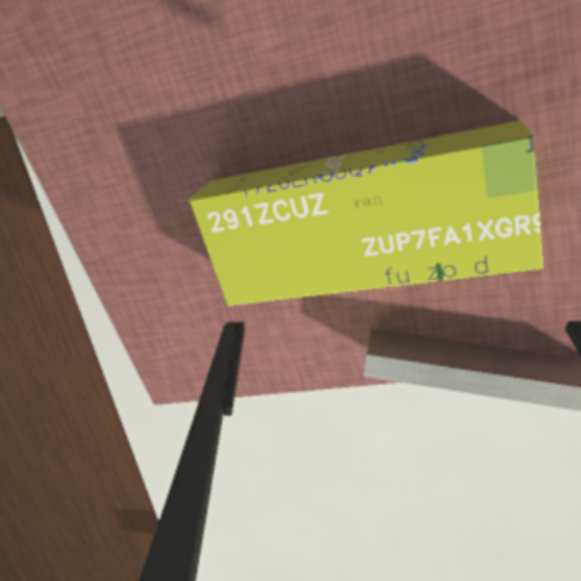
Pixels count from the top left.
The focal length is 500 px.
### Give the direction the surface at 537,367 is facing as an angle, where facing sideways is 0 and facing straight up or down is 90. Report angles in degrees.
0°.

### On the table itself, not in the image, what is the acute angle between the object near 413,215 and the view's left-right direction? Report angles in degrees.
16°.

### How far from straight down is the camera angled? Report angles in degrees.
34°.

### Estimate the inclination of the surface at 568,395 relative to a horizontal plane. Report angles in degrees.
2°.

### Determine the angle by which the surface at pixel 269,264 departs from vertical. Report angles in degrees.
90°.

